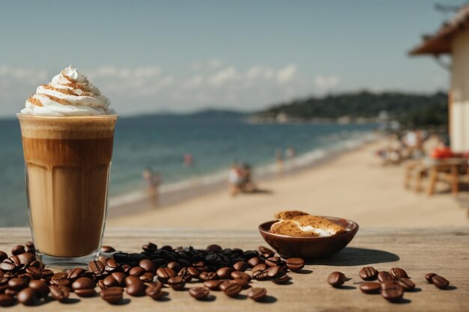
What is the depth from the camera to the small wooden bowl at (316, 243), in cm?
61.5
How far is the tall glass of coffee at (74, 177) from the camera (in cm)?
61.2
